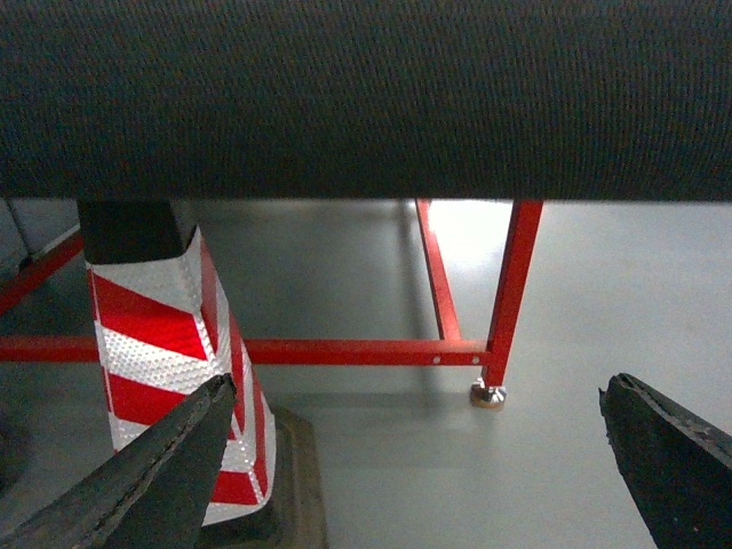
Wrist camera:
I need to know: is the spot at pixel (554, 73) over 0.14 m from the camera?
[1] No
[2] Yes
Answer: [1]
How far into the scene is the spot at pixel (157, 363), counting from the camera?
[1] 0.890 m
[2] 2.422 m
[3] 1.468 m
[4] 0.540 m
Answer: [4]
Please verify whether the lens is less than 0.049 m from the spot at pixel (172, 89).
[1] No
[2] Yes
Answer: [1]
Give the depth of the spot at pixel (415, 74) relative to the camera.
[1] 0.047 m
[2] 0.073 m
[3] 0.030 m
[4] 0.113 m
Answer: [4]
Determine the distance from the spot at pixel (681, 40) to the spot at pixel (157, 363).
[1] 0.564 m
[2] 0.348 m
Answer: [1]
